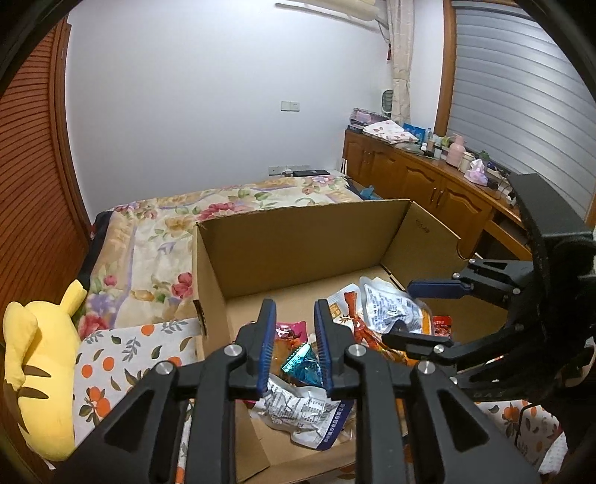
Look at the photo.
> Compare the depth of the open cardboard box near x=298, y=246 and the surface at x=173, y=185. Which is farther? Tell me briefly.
The surface at x=173, y=185, by depth.
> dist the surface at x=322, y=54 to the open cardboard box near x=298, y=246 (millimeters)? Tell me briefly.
Somewhere around 2230 mm.
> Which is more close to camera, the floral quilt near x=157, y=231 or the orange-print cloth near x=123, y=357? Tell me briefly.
Looks like the orange-print cloth.
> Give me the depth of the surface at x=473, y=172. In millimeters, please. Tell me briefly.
Roughly 1110 mm from the viewpoint.
